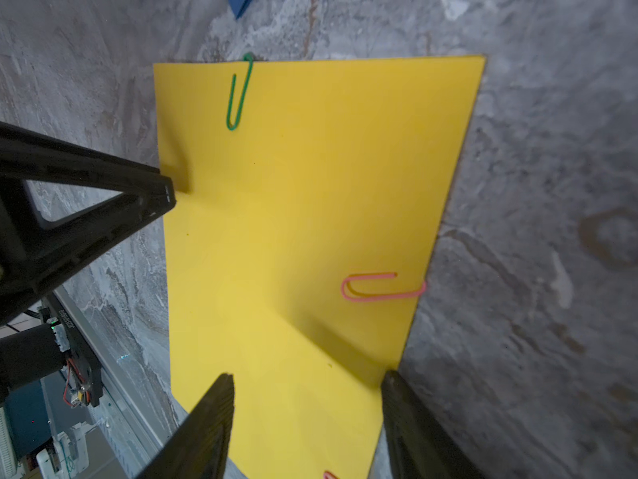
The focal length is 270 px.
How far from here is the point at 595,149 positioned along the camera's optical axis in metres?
0.060

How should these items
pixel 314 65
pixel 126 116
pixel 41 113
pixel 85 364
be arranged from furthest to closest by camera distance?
pixel 85 364
pixel 41 113
pixel 126 116
pixel 314 65

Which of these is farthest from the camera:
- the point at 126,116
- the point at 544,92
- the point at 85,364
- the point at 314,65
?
the point at 85,364

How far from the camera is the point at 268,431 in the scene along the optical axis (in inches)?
5.71

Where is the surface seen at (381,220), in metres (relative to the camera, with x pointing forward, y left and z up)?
(0.088, -0.020, 0.006)

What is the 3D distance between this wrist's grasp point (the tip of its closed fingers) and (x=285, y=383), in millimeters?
40

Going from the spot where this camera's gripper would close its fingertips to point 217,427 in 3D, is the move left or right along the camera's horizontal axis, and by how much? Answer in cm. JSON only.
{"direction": "left", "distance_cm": 2.7}

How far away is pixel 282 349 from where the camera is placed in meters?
0.127

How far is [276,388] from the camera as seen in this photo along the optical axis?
0.134 m

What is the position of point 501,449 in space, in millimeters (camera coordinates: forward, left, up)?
(83, -55, -59)

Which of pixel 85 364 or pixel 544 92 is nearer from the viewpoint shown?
pixel 544 92

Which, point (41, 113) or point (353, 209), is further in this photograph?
point (41, 113)

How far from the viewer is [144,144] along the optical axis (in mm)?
164

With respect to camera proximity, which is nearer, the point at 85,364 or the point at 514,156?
the point at 514,156

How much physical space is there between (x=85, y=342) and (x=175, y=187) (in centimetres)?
29.9

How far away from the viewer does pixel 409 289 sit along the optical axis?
0.288ft

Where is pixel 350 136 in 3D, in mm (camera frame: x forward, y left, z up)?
(88, -10, 32)

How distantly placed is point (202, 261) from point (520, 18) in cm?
15.4

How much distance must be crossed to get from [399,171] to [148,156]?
15.7cm

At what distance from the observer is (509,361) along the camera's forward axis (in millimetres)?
77

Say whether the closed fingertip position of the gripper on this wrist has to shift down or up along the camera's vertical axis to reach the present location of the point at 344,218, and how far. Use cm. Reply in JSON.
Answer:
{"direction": "up", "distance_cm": 5.7}

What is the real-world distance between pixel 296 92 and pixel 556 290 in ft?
0.313

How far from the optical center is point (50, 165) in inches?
3.52

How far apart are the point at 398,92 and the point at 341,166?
2.7 cm

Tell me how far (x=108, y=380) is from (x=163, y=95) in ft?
1.055

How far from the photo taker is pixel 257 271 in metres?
0.125

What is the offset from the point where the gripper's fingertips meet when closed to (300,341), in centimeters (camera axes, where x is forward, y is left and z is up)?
(2.3, 0.6, 0.7)
